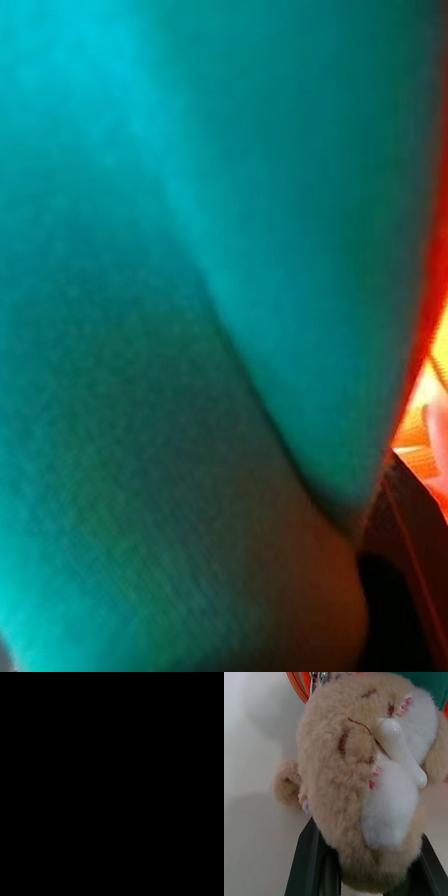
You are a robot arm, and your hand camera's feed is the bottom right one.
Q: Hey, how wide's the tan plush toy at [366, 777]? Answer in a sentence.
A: The tan plush toy at [366, 777] is approximately 46 mm in width.
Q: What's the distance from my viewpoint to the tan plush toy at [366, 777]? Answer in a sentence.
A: The range from the camera to the tan plush toy at [366, 777] is 58 mm.
